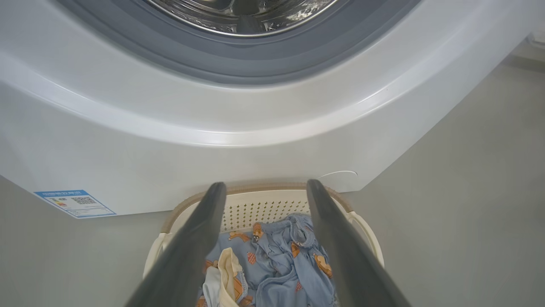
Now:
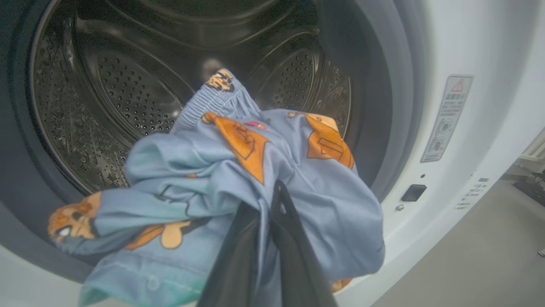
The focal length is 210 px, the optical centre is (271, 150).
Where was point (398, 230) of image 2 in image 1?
[473, 22]
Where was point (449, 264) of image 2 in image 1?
[485, 144]
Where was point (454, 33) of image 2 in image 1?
out of view
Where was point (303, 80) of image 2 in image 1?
out of view
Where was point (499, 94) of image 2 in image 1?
out of view
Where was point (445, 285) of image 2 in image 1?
[477, 161]
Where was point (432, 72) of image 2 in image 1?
out of view
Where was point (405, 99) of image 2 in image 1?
out of view
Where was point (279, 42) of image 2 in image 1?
out of view
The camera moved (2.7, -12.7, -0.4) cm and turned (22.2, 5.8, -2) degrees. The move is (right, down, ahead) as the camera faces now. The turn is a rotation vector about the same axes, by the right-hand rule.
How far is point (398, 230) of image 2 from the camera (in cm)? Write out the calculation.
Match in image 1: (473, 22)
Lens distortion: too large to triangulate
Estimated depth ~ 24.0 cm
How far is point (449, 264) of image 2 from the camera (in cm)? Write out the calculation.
Match in image 1: (485, 144)
Lens distortion: too large to triangulate
Estimated depth ~ 70.4 cm
